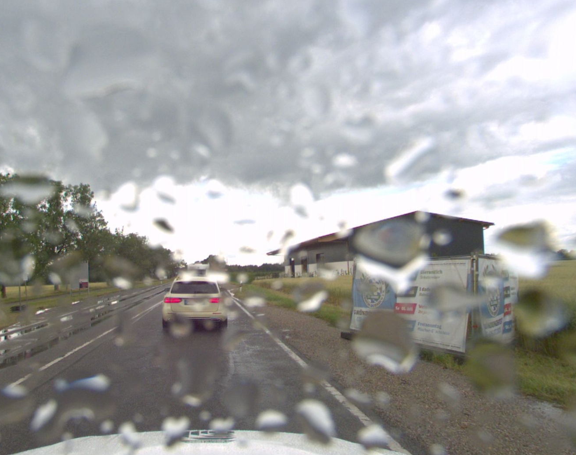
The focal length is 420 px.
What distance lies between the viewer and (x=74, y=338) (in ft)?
30.4

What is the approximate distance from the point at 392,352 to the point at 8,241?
32638mm

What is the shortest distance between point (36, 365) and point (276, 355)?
4.30m

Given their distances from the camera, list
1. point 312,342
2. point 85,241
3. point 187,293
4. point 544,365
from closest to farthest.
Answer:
point 544,365, point 312,342, point 187,293, point 85,241

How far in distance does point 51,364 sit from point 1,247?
3227cm

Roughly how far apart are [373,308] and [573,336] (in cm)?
353

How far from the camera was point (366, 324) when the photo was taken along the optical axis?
1064 centimetres

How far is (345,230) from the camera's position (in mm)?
72270

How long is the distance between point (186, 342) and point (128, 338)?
154cm

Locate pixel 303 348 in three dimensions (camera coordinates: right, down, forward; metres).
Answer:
(0.27, 2.49, 8.89)

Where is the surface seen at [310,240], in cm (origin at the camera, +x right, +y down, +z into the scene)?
(323, 239, 7770)

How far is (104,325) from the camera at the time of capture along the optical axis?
11.9 m

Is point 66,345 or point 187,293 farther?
point 187,293

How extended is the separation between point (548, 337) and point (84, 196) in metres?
46.7

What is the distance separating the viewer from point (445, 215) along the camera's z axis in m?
76.0

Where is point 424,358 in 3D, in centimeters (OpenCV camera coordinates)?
(262, 263, 910)

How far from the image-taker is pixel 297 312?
56.9 feet

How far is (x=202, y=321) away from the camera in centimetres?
1058

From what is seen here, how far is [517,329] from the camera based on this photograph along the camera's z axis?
10.2 m

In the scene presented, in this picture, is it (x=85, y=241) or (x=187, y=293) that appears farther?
(x=85, y=241)

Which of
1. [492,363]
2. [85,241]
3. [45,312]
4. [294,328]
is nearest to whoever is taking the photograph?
[492,363]

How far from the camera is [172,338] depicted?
1006 cm

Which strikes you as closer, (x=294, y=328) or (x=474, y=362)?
(x=474, y=362)
